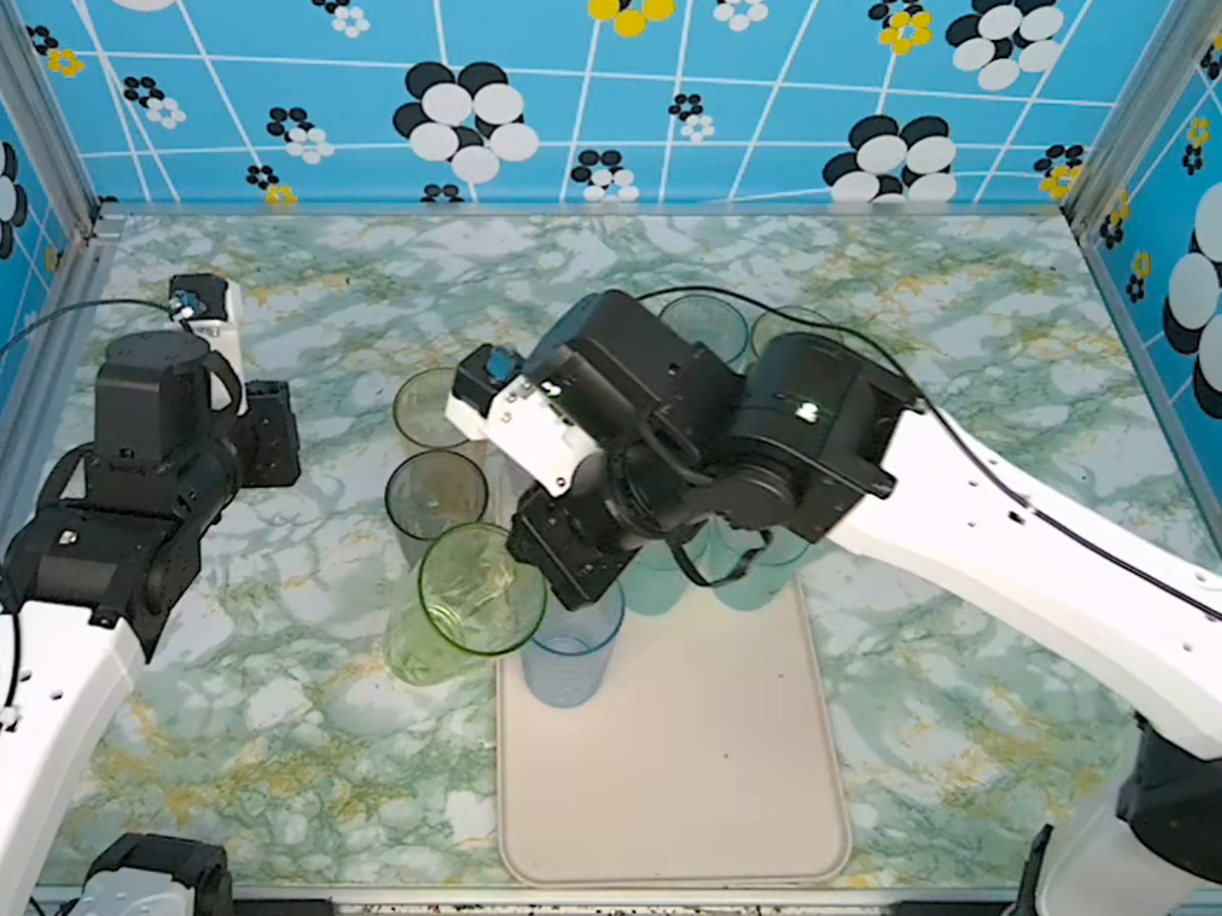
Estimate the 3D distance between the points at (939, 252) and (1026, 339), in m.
0.141
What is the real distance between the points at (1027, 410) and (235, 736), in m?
0.807
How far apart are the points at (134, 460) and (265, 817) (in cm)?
40.4
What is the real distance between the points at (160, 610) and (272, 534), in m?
0.442
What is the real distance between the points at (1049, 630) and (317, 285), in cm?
86.0
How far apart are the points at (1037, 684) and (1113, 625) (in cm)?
52.3
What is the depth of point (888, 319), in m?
1.127
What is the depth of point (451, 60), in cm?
112.4
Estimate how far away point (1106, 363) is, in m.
1.088
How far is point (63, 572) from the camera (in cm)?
52.0
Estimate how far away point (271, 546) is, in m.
0.963
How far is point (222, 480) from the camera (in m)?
0.640
